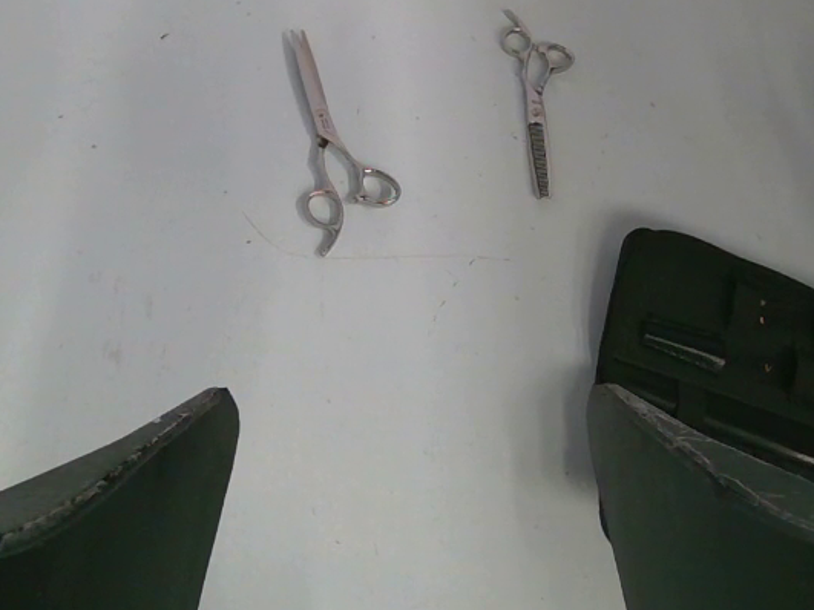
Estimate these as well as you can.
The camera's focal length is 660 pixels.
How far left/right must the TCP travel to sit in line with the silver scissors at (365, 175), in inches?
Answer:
left 1.2
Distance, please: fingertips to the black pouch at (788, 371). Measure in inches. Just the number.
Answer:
14.0
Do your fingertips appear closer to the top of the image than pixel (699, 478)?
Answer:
yes
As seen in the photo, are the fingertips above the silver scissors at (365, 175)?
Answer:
no
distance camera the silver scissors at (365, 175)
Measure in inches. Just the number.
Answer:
16.2
